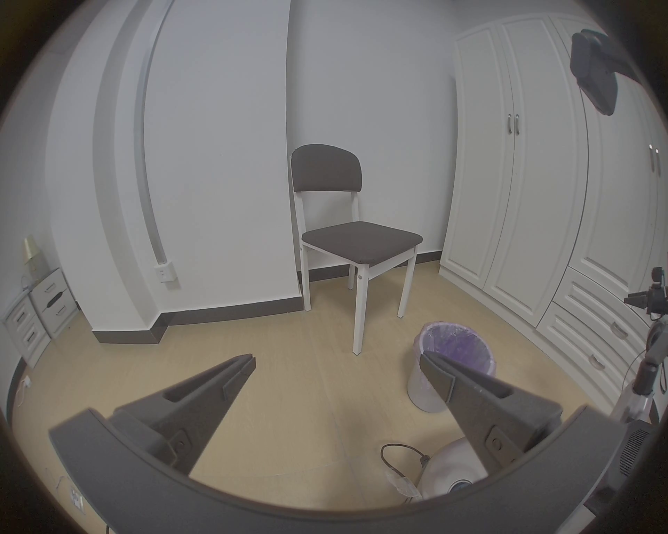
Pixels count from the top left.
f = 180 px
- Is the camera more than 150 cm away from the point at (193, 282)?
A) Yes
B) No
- B
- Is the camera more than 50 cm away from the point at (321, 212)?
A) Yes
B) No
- A
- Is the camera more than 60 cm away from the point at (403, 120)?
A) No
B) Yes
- B
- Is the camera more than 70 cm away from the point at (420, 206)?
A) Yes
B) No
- A
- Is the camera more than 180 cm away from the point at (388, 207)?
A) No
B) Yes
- A
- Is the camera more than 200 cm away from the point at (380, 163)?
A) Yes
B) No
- B
